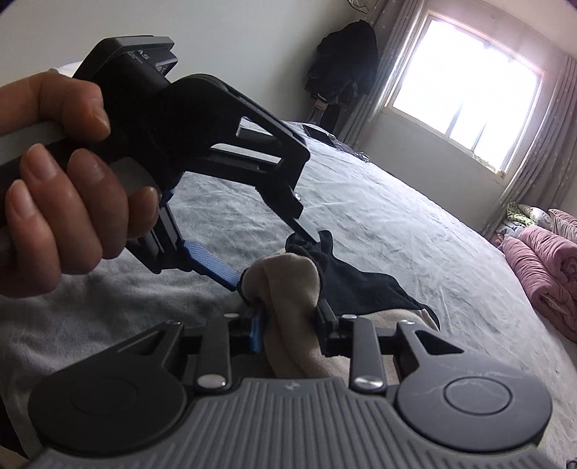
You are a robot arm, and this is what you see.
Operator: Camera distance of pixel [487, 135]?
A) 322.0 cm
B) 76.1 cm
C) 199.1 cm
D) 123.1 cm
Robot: C
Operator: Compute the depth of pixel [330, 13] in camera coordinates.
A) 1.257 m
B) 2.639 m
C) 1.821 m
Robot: C
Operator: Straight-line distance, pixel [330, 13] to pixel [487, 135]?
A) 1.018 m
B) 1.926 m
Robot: B
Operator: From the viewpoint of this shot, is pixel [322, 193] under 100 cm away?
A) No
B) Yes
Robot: B
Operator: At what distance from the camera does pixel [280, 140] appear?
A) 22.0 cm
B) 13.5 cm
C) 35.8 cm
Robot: B
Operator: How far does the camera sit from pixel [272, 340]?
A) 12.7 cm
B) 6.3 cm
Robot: A
